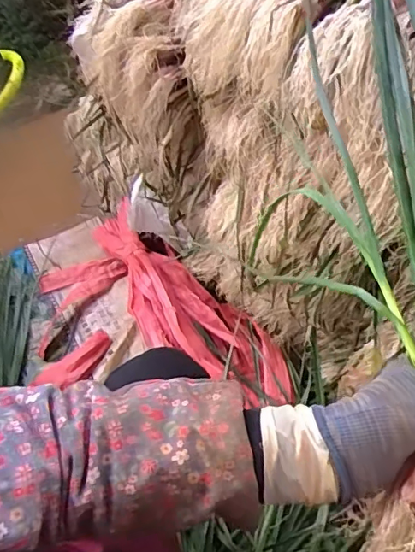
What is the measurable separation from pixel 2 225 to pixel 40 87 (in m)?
0.545

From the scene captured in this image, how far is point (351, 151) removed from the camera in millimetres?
529

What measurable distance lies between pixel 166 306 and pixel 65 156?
0.757 m

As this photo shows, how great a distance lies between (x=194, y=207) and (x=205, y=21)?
1.136ft

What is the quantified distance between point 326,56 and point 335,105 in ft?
0.175

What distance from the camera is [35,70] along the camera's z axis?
1789mm

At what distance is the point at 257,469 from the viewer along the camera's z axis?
1.108ft

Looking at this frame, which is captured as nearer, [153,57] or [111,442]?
[111,442]

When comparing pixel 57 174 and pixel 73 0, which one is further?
pixel 73 0

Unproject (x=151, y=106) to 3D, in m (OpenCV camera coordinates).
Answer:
(-0.088, -0.266, 0.777)

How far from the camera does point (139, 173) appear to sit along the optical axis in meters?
1.012

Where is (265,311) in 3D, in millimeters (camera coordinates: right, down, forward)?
(98, 59, 849)

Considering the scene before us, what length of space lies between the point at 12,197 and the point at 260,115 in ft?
3.591

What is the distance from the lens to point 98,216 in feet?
4.336

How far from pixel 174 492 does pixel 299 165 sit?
42.0cm

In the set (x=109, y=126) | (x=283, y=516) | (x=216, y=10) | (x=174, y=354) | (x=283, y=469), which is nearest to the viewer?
(x=283, y=469)

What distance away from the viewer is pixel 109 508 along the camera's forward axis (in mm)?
352

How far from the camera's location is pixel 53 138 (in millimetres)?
1517

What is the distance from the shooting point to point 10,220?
1.510 m

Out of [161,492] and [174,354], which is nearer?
[161,492]

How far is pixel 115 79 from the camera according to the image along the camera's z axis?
795 mm

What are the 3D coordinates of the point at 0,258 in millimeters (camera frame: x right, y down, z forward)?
(-519, -45, 1258)

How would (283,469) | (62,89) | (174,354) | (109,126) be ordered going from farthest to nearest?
1. (62,89)
2. (109,126)
3. (174,354)
4. (283,469)
